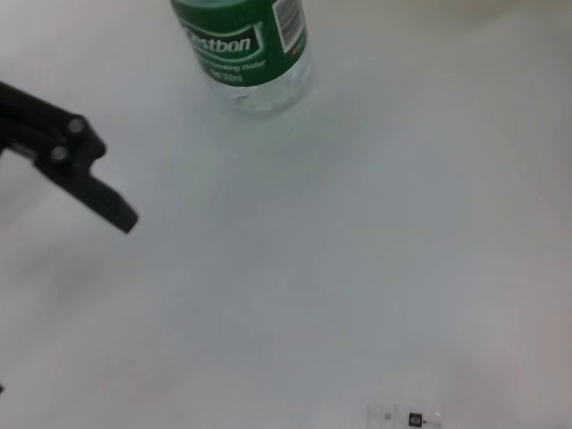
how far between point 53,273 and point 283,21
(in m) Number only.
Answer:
0.169
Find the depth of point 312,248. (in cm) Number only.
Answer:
26.1
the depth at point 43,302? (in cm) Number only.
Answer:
27.2
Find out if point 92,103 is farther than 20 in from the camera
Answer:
No
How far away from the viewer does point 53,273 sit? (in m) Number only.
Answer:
0.278
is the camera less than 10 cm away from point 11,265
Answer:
No
